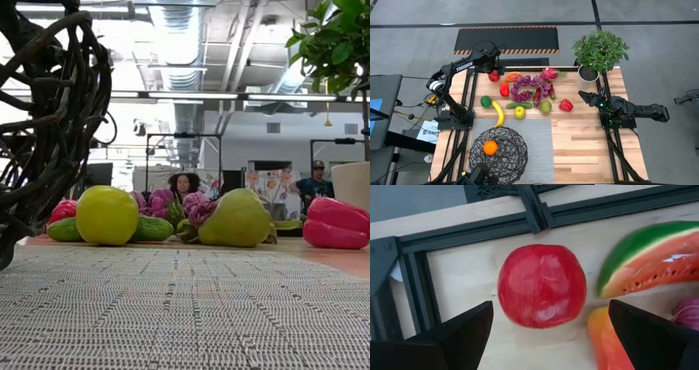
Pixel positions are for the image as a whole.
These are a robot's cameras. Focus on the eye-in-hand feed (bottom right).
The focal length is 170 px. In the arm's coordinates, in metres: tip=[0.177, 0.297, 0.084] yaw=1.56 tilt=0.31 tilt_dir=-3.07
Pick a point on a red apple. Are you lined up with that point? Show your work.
Red apple: pixel (542, 285)
Where the gripper would land: (549, 302)
Gap right in the picture ≈ -0.006 m
Gap up in the picture ≈ 0.014 m
Picture right, in the arm's axes = (cos(yaw), sin(yaw)) = (cos(1.56), sin(1.56)) = (0.011, 1.000)
Picture up, in the arm's axes = (-sin(yaw), cos(yaw)) = (-1.000, 0.011)
Move = gap right × picture right + gap up × picture up = -0.006 × (0.011, 1.000) + 0.014 × (-1.000, 0.011) = (-0.014, -0.006) m
Target = tip + move = (0.177, 0.297) + (-0.014, -0.006) = (0.163, 0.291) m
Length of the move = √((-0.014)² + (-0.006)²) = 0.015 m
Lined up (within 0.02 m)? 0.015 < 0.02, so yes
